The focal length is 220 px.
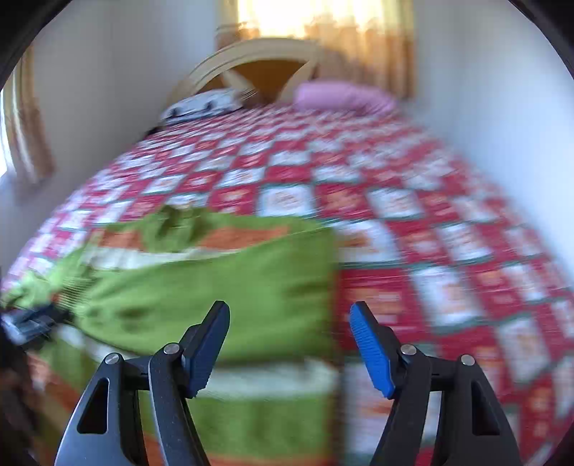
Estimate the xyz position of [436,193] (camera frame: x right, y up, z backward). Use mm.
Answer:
(290, 82, -354)

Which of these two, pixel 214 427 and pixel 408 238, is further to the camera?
pixel 408 238

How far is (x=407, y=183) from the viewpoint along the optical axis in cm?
38.0

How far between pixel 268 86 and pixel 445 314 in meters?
1.66

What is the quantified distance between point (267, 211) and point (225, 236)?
0.251 ft

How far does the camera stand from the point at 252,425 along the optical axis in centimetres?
10.1

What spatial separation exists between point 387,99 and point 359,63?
1.648ft

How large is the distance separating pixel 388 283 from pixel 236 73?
5.537ft

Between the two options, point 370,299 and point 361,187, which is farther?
point 361,187

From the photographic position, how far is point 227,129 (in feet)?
2.63

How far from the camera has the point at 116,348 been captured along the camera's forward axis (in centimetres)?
14.5

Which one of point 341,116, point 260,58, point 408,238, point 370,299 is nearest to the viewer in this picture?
point 370,299

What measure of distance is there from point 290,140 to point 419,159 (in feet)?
1.18

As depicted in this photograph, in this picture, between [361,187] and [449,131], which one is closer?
[361,187]

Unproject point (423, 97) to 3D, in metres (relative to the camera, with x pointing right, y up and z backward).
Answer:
(1.086, 1.112, -1.276)

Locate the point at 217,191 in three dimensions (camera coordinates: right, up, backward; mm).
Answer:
(-124, 75, -381)

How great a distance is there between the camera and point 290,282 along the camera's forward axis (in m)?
0.20

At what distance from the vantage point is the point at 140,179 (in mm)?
489

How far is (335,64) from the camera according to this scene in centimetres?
118.0

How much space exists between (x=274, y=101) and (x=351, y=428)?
1709 millimetres

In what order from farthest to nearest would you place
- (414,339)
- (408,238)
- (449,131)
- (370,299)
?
(449,131) > (408,238) > (370,299) > (414,339)

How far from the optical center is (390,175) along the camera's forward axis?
40.6 centimetres

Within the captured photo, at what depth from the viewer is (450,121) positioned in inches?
53.31
